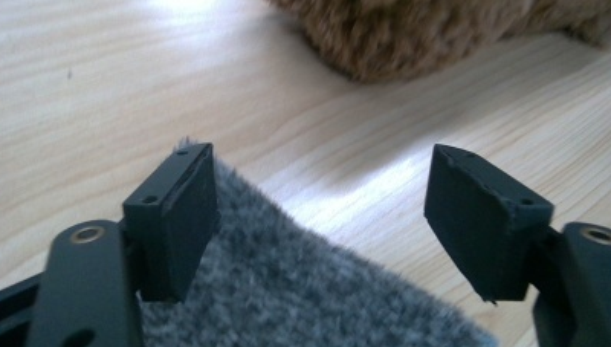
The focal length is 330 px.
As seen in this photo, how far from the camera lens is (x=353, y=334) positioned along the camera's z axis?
119 millimetres

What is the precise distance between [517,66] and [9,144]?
298mm

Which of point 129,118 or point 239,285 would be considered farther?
point 129,118

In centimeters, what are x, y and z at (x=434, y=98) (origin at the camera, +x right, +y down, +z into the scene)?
(7.8, -4.5, 20.0)

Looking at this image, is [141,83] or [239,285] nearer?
[239,285]

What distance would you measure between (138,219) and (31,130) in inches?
5.46

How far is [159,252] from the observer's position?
0.070 metres

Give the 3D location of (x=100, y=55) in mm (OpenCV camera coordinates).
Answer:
(-118, -68, 187)

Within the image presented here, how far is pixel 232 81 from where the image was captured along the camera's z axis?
189mm

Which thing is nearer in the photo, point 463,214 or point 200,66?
point 463,214

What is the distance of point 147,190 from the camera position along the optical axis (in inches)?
2.89

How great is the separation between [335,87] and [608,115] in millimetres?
174

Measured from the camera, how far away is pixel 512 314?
14.3 cm

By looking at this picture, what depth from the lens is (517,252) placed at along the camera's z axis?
0.071 m

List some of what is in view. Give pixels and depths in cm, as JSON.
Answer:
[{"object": "grey cloth", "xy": [306, 294], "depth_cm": 12.3}, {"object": "bear", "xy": [405, 26], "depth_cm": 15.7}]

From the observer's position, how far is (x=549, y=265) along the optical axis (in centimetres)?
6.6

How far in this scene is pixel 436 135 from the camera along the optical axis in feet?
0.612
